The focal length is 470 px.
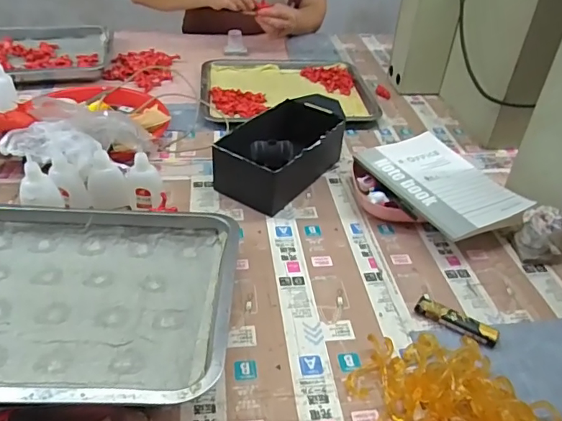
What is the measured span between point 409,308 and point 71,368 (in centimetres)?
32.4

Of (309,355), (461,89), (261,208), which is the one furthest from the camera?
(461,89)

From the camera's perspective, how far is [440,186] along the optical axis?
591 millimetres

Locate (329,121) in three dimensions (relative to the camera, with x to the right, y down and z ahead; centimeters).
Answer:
(7.0, -12.9, 67.8)

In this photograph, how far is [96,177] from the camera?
56.1 cm

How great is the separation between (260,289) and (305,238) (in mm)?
103

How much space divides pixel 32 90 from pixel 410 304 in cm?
72.1

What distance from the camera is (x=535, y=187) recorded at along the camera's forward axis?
1.945 feet

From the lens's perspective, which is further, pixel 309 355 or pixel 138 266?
pixel 138 266

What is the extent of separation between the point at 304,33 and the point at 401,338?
0.818 meters

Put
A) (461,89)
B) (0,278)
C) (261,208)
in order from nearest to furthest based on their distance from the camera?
1. (0,278)
2. (261,208)
3. (461,89)

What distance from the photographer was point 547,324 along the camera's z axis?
0.474 meters

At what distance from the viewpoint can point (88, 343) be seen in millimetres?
414

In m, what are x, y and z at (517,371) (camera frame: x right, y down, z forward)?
(0.217, 0.149, 0.432)

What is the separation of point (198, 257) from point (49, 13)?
1.847 m

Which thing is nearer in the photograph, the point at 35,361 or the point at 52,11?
the point at 35,361

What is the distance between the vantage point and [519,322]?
476mm

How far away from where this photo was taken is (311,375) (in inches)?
16.53

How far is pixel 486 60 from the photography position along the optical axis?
0.728m

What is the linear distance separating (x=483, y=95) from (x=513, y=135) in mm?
76

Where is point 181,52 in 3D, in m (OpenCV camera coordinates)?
(-0.211, -0.335, 0.998)

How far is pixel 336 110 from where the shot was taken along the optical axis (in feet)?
2.214

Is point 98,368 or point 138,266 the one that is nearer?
point 98,368
